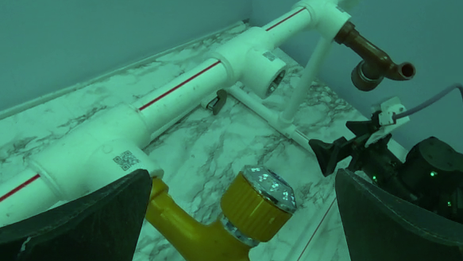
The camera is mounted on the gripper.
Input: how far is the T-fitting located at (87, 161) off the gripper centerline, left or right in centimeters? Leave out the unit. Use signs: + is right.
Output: -8.9
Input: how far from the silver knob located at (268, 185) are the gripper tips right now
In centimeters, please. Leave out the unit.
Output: 2.2
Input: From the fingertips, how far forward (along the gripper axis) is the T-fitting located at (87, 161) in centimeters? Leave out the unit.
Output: 2.0
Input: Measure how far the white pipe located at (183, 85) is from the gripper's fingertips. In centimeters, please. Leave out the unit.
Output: 10.9
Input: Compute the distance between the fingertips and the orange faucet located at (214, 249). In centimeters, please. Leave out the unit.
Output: 5.3
